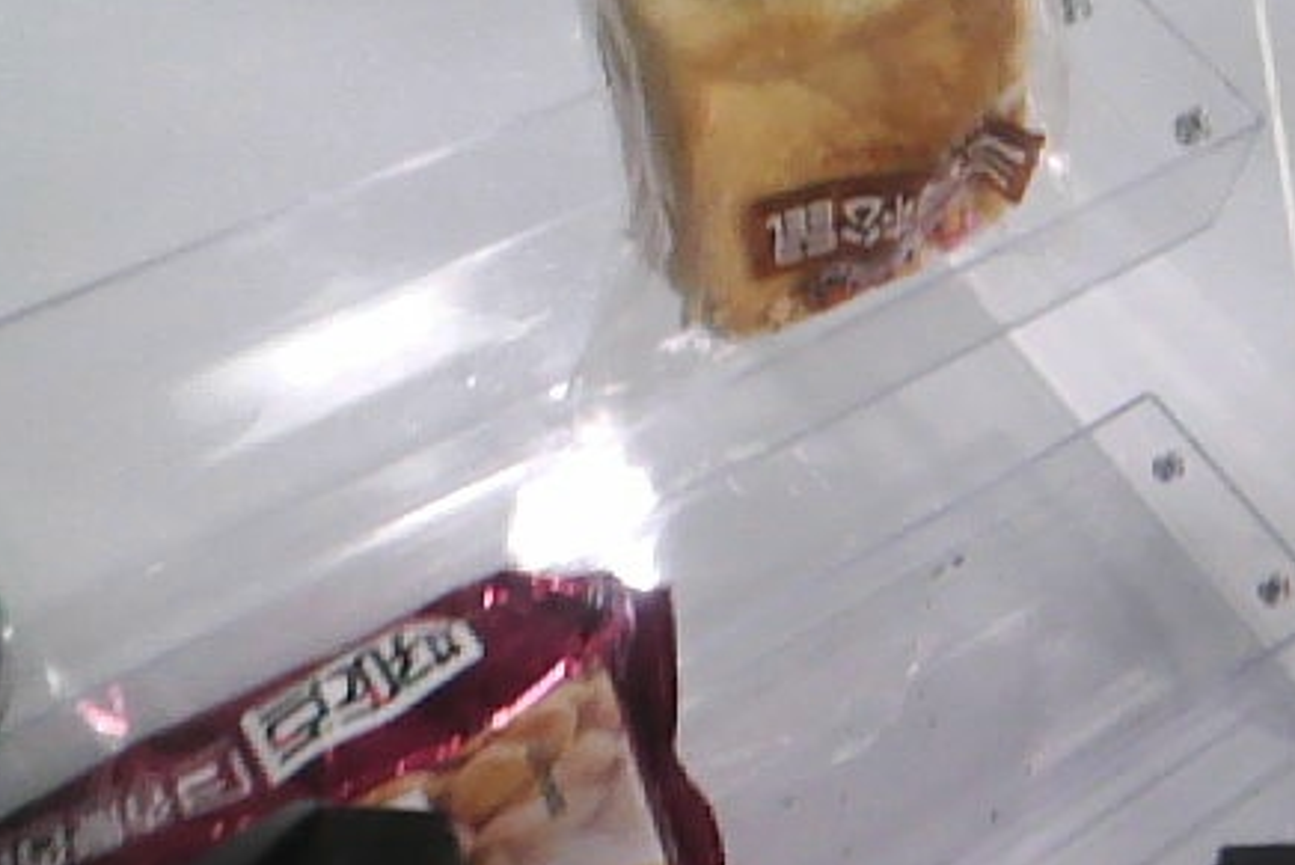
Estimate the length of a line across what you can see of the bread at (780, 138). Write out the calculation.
Physical size: about 8.2 cm
Edge pixels: (622, 144), (1043, 129)
Size in the image = sqrt((1043 - 622)^2 + (144 - 129)^2) = 421 px
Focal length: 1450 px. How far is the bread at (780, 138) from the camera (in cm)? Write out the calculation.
Depth = focal length * physical size / size in the image = 1450 * 8.2 / 421 = 28.2 cm
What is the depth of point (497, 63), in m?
0.483
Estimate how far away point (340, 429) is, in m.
0.408
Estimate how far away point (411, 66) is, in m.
0.478
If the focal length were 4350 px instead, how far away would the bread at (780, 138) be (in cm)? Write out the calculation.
Depth = focal length * physical size / size in the image = 4350 * 8.2 / 421 = 84.7 cm
